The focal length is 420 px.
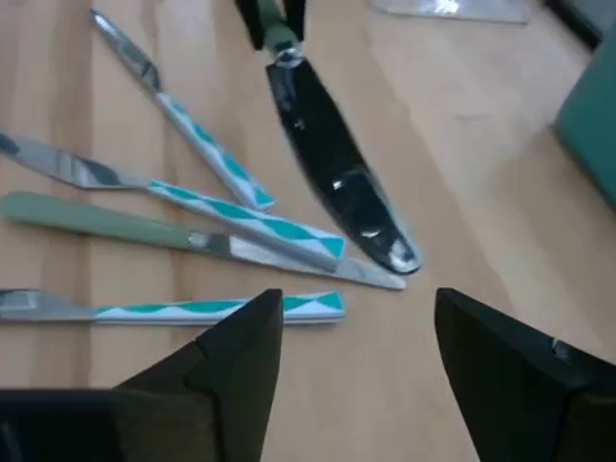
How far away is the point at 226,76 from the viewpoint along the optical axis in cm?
31.2

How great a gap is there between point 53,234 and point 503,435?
8.57 inches

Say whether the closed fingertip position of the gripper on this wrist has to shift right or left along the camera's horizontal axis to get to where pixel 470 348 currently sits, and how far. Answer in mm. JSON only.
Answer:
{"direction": "right", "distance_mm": 21}

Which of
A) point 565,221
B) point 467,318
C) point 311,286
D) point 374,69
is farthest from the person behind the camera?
point 374,69

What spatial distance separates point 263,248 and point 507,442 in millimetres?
168

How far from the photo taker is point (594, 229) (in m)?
0.301

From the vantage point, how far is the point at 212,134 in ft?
0.899

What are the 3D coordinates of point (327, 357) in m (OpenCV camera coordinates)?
(0.010, 0.062, 0.204)

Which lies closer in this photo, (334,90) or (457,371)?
(457,371)

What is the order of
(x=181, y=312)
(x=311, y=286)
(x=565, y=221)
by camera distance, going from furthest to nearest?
1. (x=565, y=221)
2. (x=311, y=286)
3. (x=181, y=312)

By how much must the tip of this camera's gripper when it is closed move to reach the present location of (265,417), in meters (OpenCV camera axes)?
(-0.022, 0.020, -0.021)

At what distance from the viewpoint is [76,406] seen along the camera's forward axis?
3.5 cm

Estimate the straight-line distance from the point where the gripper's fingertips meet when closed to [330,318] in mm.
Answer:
100

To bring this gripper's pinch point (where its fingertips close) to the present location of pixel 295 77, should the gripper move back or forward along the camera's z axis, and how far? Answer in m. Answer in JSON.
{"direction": "forward", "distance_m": 0.044}

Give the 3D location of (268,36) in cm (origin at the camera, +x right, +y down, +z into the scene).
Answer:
(-1.6, -8.0, 17.0)

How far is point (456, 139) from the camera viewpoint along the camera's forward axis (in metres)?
0.327

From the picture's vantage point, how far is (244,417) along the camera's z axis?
2.83 inches

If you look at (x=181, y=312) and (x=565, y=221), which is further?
(x=565, y=221)

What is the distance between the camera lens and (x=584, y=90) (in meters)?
0.328

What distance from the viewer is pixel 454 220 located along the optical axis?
276mm

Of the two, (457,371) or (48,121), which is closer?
(457,371)

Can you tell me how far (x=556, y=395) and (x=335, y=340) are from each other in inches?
6.10

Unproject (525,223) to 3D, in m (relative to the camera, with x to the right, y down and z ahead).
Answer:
(0.153, -0.005, 0.288)

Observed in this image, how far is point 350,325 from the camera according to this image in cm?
21.6

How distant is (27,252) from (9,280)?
0.016 m

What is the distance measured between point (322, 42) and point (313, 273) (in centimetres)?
23.3

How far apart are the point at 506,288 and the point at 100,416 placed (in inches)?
10.18
